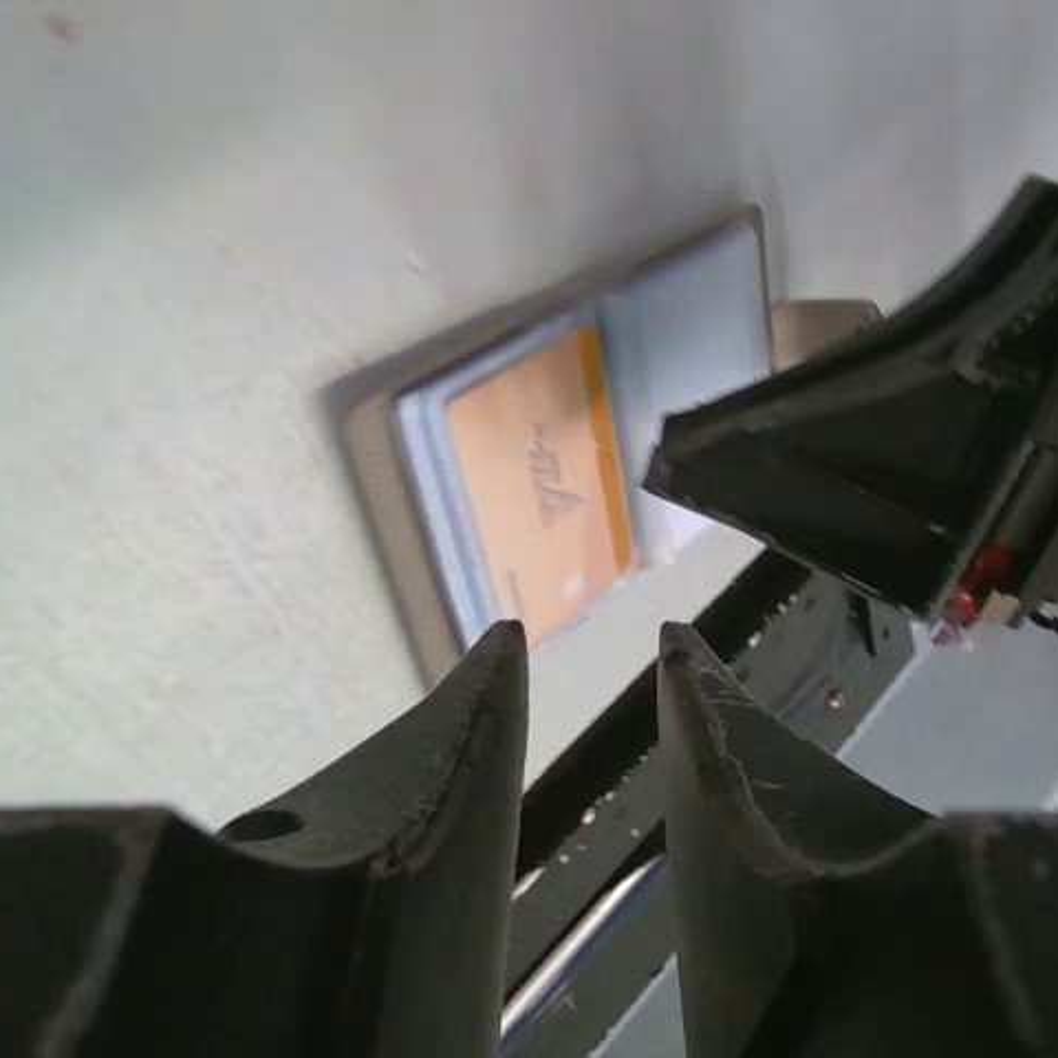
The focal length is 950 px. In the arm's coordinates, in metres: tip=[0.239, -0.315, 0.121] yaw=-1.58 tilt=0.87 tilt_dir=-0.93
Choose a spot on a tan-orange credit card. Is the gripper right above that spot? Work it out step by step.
Tan-orange credit card: at (534, 419)
Spot straight below the gripper: (274, 479)
Error right in the picture ~ 0.071 m
Error up in the picture ~ 0.003 m
Picture right, in the arm's axes = (cos(yaw), sin(yaw)) = (cos(-1.58), sin(-1.58)) = (-0.009, -1.000)
Picture up, in the arm's axes = (-sin(yaw), cos(yaw)) = (1.000, -0.009)
Move = error right * picture right + error up * picture up = 0.071 * (-0.009, -1.000) + 0.003 * (1.000, -0.009) = (0.002, -0.071) m
New position = tip + move = (0.239, -0.315) + (0.002, -0.071) = (0.241, -0.386) m
Distance to move = sqrt(0.002**2 + (-0.071)**2) = 0.071 m
Lined up (within 0.02 m)? 0.071 >= 0.02, so no
